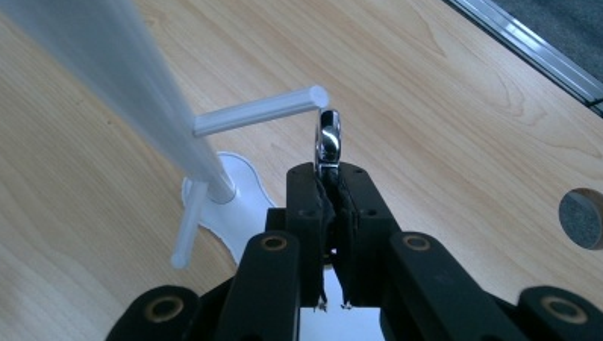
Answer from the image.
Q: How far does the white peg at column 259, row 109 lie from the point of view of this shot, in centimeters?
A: about 11.3 cm
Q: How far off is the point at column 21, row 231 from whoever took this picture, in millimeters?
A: about 239 mm
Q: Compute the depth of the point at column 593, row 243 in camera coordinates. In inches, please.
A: about 10.4 in
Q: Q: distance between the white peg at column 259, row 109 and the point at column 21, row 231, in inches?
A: about 9.4 in
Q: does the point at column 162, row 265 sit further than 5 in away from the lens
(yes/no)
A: yes
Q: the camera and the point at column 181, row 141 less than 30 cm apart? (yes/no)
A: yes
